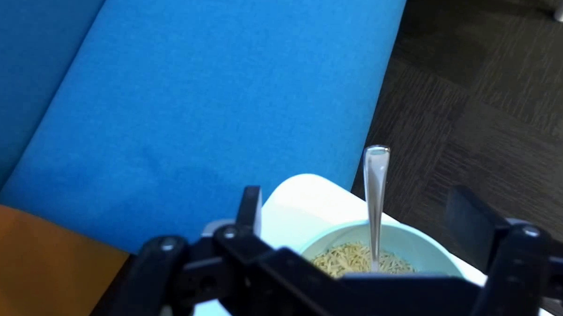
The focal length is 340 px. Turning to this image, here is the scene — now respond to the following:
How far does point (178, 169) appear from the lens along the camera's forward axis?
1.658 ft

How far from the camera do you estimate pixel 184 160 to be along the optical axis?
1.667ft

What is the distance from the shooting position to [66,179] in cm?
51.6

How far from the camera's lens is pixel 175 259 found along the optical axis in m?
0.100

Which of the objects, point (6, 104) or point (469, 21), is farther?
point (469, 21)

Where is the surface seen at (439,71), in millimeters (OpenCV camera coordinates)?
(483, -265, 1048)

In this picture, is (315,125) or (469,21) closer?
(315,125)

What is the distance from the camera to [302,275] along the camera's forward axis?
8.7cm

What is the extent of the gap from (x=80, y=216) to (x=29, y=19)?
11.44 inches

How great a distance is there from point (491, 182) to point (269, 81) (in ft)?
2.491

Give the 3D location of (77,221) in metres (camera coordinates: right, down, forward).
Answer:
(-0.306, 0.095, 0.521)

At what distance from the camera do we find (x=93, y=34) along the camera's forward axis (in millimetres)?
573

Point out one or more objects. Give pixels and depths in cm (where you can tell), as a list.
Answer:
- spoon (374,201)
- grain-like food (344,258): 27.8 cm

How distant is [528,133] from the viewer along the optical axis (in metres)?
0.986

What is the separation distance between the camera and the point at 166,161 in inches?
20.05

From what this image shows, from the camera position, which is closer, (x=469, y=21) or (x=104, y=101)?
(x=104, y=101)

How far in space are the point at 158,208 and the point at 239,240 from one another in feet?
1.376

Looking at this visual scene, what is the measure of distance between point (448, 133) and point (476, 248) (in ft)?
3.149
